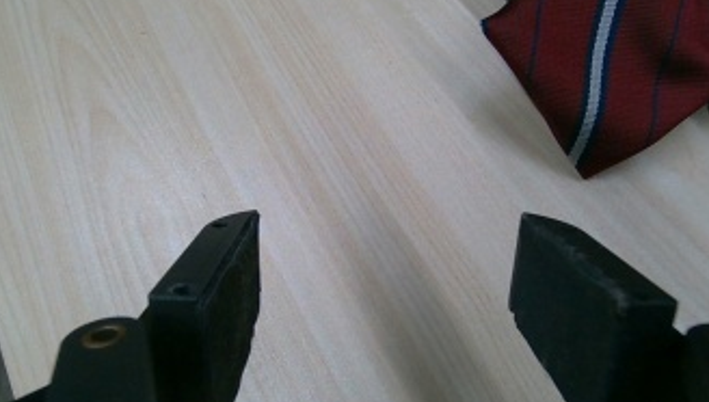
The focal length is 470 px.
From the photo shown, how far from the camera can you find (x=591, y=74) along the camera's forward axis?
0.466ft

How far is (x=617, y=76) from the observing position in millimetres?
142

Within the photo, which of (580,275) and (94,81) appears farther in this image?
(94,81)

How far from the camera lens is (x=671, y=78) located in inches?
5.53

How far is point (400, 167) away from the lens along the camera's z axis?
167 millimetres

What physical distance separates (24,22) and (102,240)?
0.388 feet

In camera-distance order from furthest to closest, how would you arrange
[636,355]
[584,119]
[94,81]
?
[94,81] > [584,119] > [636,355]

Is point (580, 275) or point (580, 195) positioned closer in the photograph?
point (580, 275)

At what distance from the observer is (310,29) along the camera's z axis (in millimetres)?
188

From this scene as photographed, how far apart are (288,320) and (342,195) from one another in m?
0.047

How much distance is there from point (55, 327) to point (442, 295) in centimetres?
14.1

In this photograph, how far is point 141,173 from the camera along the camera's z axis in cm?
18.1

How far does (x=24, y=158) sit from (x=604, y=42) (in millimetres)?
219

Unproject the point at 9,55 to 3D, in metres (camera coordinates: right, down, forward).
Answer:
(-0.157, -0.066, 0.208)

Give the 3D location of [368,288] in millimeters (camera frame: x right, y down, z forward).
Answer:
(5, 29, 157)

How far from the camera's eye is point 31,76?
7.98 inches

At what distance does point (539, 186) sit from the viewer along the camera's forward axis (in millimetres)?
158

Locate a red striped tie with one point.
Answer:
(640, 35)
